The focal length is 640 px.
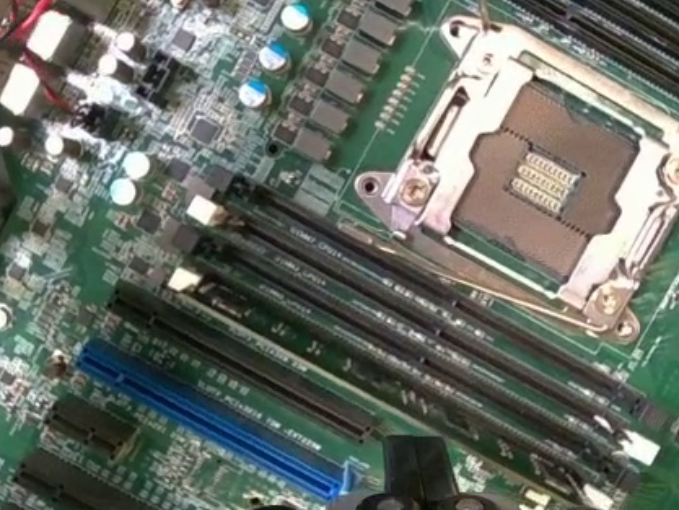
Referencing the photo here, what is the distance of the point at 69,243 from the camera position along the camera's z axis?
0.207 meters

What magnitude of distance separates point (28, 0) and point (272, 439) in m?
0.150

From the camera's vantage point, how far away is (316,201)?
0.667ft

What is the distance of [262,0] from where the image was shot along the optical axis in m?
0.196

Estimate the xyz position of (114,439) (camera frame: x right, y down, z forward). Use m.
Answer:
(-0.069, 0.056, 0.202)

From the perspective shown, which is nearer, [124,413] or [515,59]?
[515,59]

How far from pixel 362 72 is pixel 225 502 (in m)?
0.145

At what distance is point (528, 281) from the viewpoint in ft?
0.647

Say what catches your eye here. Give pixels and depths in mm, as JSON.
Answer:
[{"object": "silver socket", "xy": [539, 180], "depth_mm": 200}]

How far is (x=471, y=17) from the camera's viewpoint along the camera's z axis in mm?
193

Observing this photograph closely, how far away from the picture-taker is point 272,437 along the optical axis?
0.209 metres

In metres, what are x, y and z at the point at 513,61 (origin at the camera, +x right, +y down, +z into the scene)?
(0.053, -0.059, 0.191)

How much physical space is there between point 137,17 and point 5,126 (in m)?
0.053

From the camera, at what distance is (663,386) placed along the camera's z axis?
0.677 feet

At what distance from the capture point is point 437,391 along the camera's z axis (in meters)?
0.205

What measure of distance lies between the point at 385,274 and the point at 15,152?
0.122 metres
